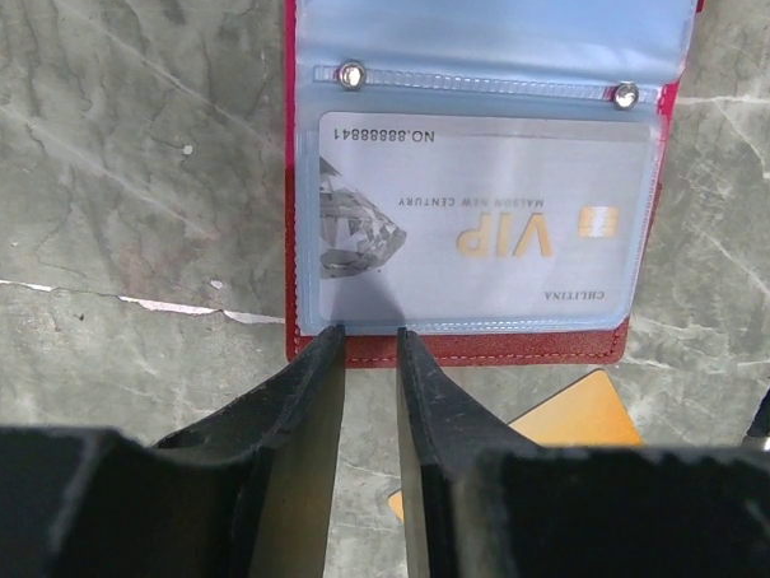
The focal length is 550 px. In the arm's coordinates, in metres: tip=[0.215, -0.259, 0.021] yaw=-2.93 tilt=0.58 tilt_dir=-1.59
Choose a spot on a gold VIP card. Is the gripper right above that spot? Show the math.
Gold VIP card: pixel (483, 214)
Where the gripper would land: (369, 336)
Error right in the image ≈ 0.030 m
Error up in the image ≈ 0.034 m
Image right, in the arm's axes = (cos(yaw), sin(yaw)) = (cos(-2.93), sin(-2.93)) = (-0.978, -0.210)
Image up, in the arm's axes = (-sin(yaw), cos(yaw)) = (0.210, -0.978)
Move = error right * image right + error up * image up = 0.030 * (-0.978, -0.210) + 0.034 * (0.210, -0.978) = (-0.022, -0.040) m
Target = tip + move = (0.215, -0.259) + (-0.022, -0.040) = (0.193, -0.299) m
Length of the move = sqrt((-0.022)^2 + (-0.040)^2) = 0.046 m
Lined up (within 0.02 m)? 0.046 >= 0.02, so no
